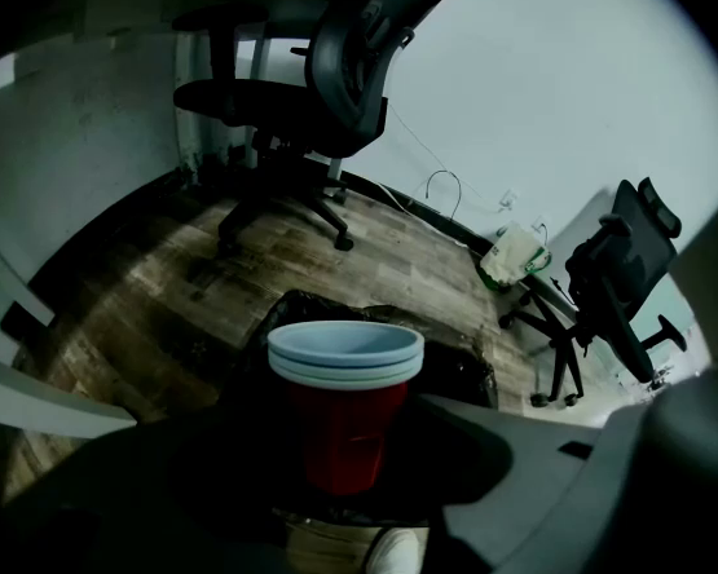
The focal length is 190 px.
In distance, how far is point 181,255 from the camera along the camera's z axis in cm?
48.5

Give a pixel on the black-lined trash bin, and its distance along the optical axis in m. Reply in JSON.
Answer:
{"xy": [459, 366], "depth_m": 0.205}

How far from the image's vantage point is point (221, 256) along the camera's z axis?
0.534m

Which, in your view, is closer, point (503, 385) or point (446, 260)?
point (503, 385)

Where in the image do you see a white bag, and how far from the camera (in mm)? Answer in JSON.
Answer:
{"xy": [511, 255], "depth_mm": 822}

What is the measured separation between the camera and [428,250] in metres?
0.940

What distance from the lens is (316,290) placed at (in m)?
0.572

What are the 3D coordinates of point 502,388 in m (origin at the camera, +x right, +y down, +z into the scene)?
(0.520, 0.353, 0.566)

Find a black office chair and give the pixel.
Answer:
(311,92)

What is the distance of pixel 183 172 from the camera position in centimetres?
65.3

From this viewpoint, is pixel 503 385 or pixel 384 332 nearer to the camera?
pixel 384 332

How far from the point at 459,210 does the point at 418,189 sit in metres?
0.259

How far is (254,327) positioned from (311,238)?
40.0 centimetres

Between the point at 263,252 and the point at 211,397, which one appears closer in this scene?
the point at 211,397

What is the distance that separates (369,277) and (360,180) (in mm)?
667

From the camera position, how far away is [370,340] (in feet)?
0.336

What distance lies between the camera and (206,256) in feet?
1.690

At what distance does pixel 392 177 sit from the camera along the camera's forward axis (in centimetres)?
99.3

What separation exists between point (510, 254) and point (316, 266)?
901mm

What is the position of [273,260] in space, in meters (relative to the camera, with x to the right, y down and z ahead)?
(-0.270, -0.087, 0.590)
